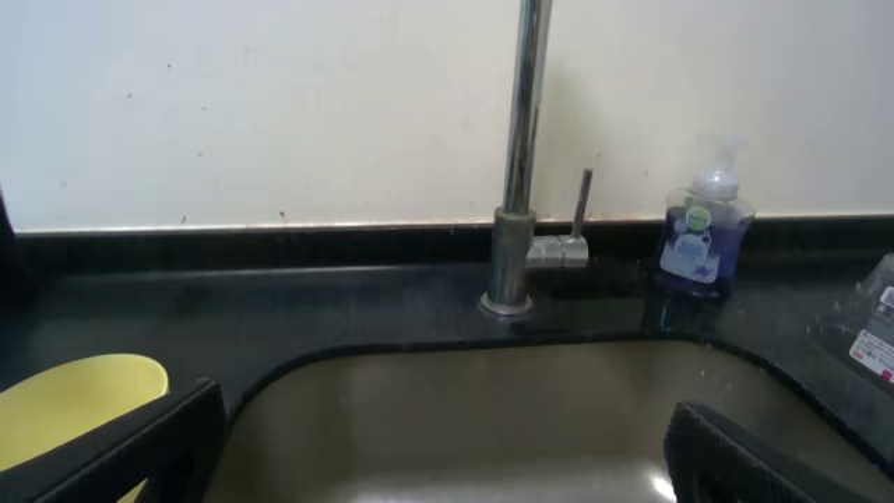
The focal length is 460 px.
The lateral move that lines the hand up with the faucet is 0.061 m to the right.
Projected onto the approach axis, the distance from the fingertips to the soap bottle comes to 0.347 m.
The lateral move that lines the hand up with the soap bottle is 0.254 m to the right.
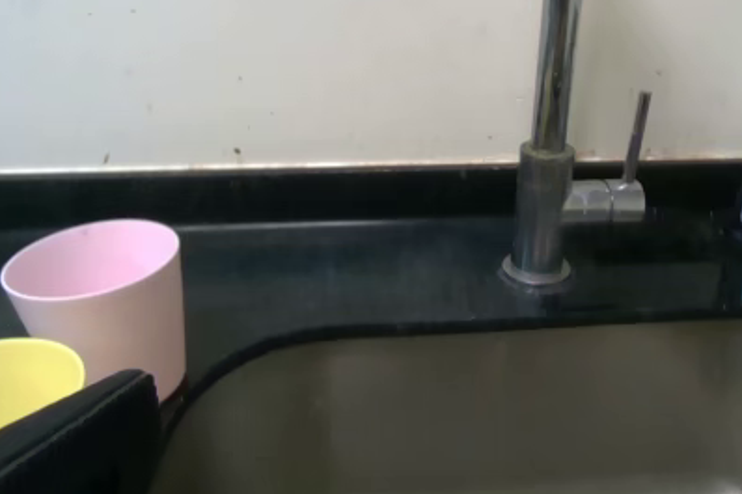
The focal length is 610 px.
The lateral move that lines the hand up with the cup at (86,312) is 0.166 m to the left.
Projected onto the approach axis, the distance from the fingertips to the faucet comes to 0.289 m.
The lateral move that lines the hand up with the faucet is 0.061 m to the right.
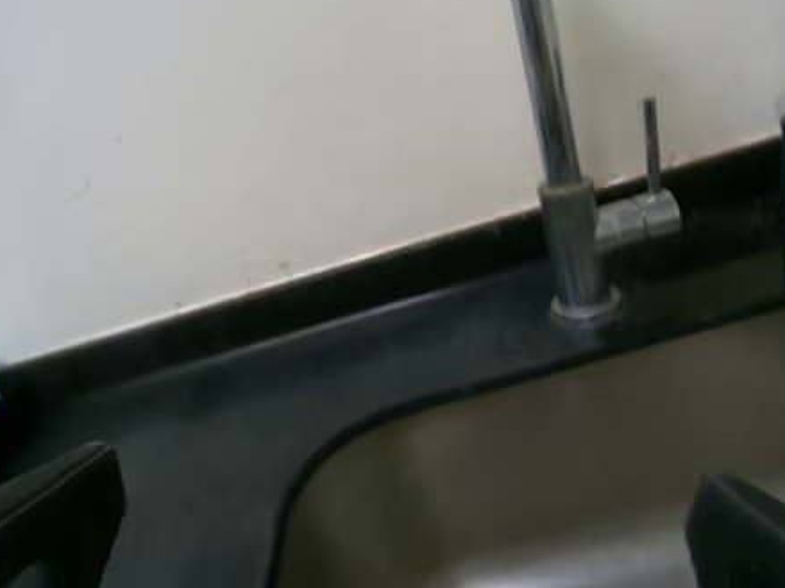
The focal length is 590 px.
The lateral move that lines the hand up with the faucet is 0.117 m to the right.
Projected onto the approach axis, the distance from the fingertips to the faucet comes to 0.291 m.
